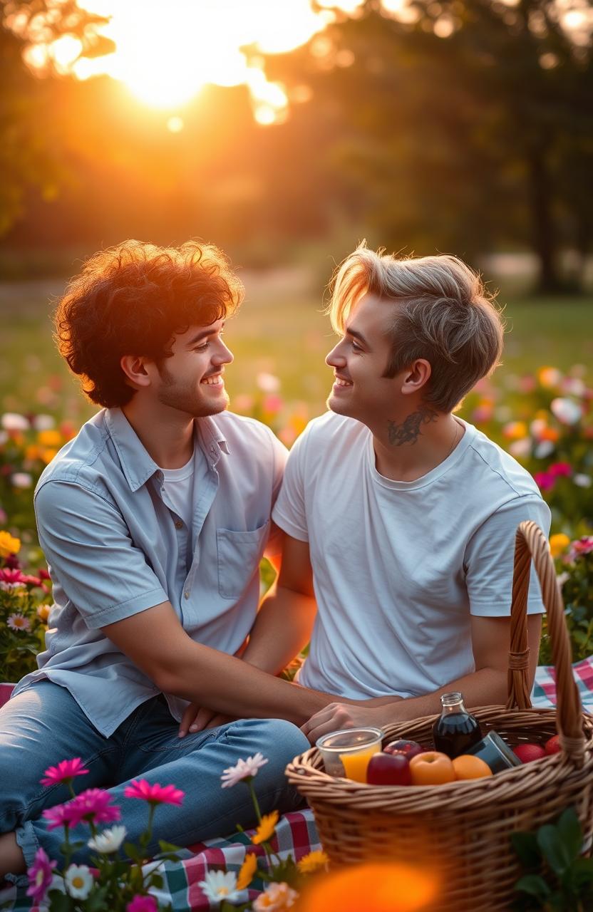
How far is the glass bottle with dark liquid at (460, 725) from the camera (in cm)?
252.7
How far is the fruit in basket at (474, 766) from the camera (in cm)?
235.7
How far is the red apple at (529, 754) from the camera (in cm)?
255.7
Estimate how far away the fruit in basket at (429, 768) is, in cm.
232.8
